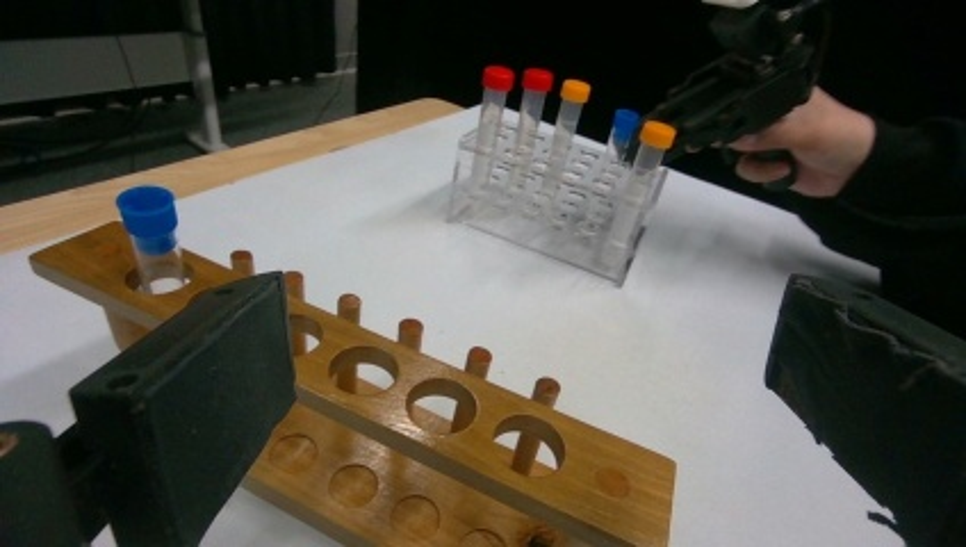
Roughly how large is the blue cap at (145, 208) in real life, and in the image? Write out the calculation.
True size ≈ 2.2 cm
Endpoints: (143, 185), (151, 251)
Size in the image = √((151 − 143)² + (251 − 185)²) = 66 px
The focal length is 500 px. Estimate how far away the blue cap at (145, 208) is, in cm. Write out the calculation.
Distance = focal length × true size / size in the image = 500 × 2.2 / 66 = 16.7 cm
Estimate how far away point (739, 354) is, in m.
0.339
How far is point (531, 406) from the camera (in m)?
0.165
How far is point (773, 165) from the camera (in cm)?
38.7
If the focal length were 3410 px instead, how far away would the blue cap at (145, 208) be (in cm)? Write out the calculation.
Distance = focal length × true size / size in the image = 3410 × 2.2 / 66 = 113.7 cm
